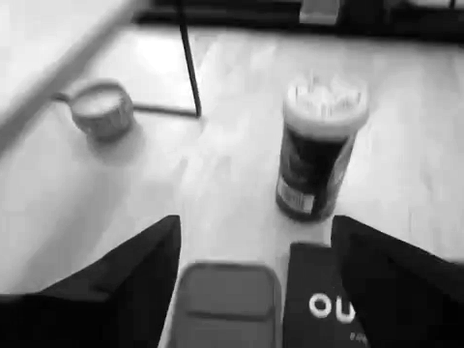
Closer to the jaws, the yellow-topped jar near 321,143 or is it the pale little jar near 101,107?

The yellow-topped jar

